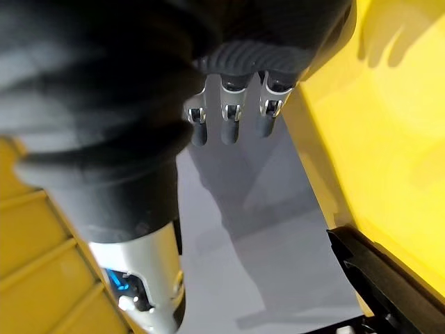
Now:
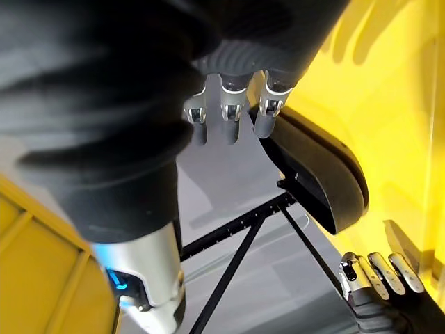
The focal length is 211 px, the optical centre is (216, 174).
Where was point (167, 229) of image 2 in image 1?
on the gripper
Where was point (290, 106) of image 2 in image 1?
[377, 223]
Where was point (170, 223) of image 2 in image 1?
on the gripper
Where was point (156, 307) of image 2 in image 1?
on the gripper
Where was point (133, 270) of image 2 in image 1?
on the gripper
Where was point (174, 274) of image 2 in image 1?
on the gripper
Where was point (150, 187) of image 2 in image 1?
on the gripper
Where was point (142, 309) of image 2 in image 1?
on the gripper
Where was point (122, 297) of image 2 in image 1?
on the gripper
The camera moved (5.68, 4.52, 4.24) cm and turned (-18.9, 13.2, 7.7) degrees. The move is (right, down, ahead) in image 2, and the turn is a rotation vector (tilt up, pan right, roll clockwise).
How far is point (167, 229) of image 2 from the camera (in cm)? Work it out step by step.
In image 1: it moves with the camera, so can't triangulate
Estimated depth ≈ 7.0 cm
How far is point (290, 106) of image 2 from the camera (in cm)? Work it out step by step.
In image 1: (377, 223)
Lens distortion: small
Corrected for the turn = (377, 223) rotated by (18.9, -13.2, -7.7) degrees = (310, 135)
Shift in y = 135 - 106 = 29 px
Pixels from centre = 135 - 174 = -39 px
Depth = (focal length · move down - pixels from centre · move ahead) / shift = (211 · 4.52 - (-39) · 4.24) / 29 = (953.72 - (-165.36)) / 29 = 1119.08 / 29 = 38.6 cm
